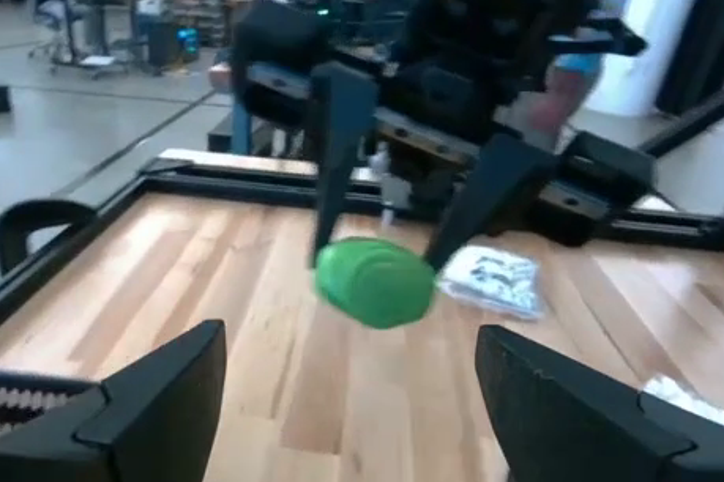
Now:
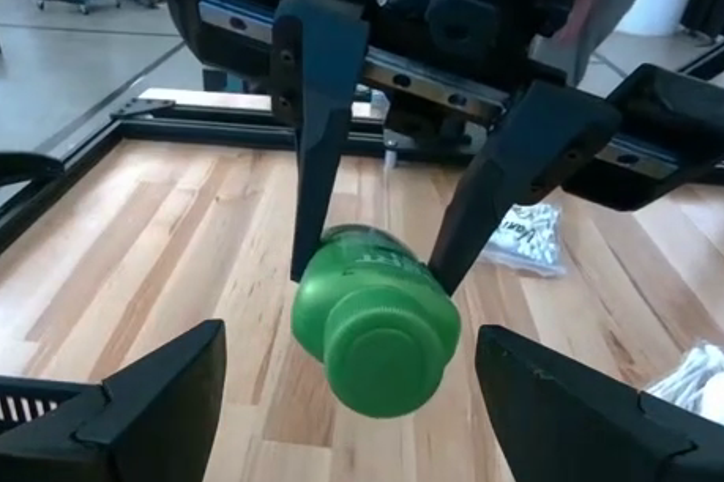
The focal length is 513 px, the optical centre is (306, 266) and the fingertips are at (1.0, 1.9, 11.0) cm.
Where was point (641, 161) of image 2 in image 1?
[580, 204]
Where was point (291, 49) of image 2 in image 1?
[321, 102]
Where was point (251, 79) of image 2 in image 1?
[285, 128]
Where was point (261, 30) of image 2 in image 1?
[296, 89]
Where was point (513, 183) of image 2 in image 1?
[480, 207]
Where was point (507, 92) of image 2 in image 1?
[478, 145]
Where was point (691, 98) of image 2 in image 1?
[611, 154]
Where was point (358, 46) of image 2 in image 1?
[371, 101]
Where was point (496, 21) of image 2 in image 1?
[470, 91]
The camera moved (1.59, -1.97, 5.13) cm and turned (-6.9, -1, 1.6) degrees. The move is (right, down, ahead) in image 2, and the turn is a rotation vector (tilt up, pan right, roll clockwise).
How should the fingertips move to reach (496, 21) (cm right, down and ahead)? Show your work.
Match in image 1: (470, 91)
Lens distortion: too large to triangulate
Depth ≈ 15.5 cm
Right of the camera = (x - centre x) × depth / focal length = (496 - 306) × 15.5 / 513 = 5.7 cm
Down from the camera = (y - centre y) × depth / focal length = (21 - 266) × 15.5 / 513 = -7.4 cm
From the fingertips = (right, down, depth) - fingertips = (5.7, -7.4, 15.5) - (1.0, 1.9, 11.0) = (4.7, -9.3, 4.5) cm
Would the fingertips close on that exact spot? no
